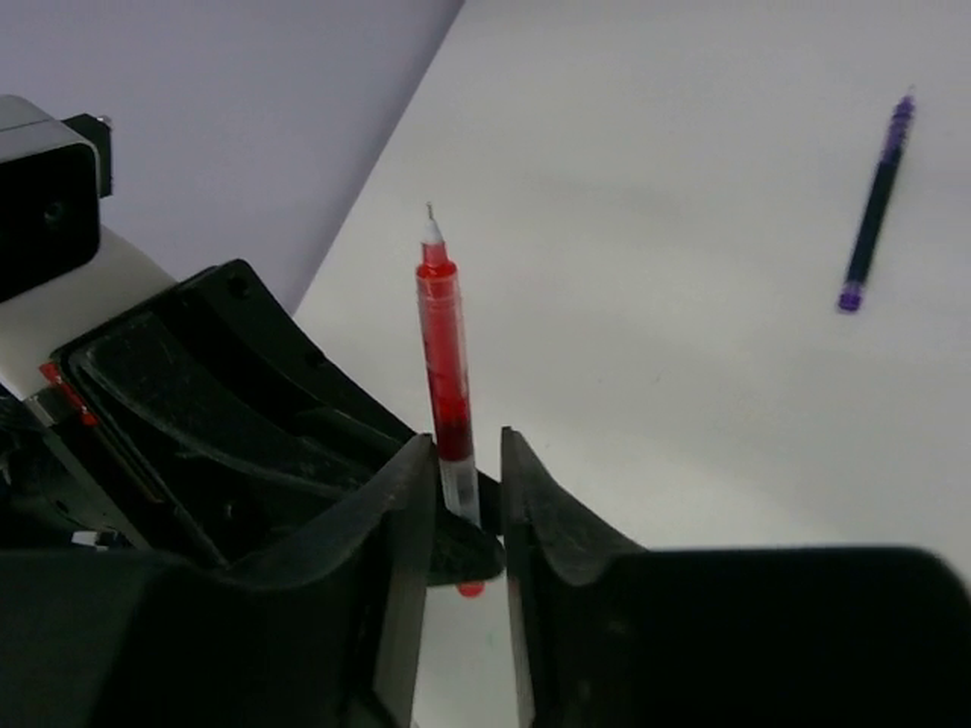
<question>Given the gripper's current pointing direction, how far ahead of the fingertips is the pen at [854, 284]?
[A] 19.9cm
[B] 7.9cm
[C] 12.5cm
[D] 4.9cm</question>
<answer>[C]</answer>
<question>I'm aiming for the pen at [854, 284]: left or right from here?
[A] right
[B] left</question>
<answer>[A]</answer>
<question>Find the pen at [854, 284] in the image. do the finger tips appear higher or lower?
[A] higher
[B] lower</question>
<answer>[B]</answer>
